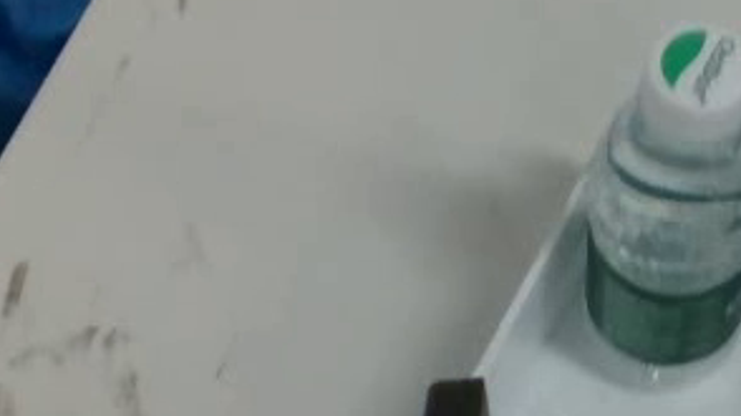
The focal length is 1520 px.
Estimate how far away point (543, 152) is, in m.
0.64
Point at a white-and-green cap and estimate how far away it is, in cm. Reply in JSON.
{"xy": [694, 97], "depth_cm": 42.6}
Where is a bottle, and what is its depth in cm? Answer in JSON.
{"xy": [676, 190], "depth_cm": 45.8}
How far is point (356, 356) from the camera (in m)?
0.59
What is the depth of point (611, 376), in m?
0.58
